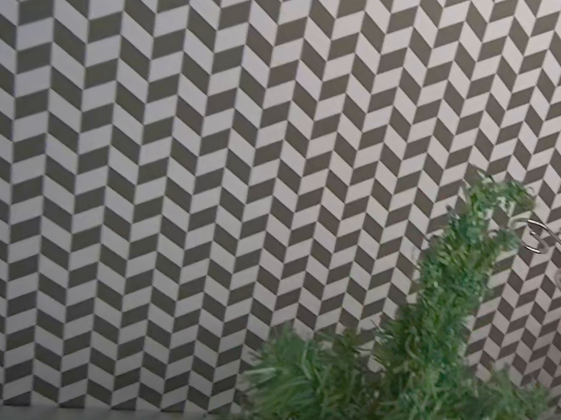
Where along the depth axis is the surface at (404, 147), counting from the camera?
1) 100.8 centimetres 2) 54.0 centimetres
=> 2) 54.0 centimetres
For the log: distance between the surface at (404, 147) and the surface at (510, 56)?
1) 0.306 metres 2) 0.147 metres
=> 2) 0.147 metres
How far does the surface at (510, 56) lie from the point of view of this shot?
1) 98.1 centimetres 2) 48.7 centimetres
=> 2) 48.7 centimetres
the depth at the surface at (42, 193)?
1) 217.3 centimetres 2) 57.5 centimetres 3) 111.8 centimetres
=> 2) 57.5 centimetres
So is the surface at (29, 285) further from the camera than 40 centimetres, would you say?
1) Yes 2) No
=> 1) Yes
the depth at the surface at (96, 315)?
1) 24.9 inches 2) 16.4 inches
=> 1) 24.9 inches
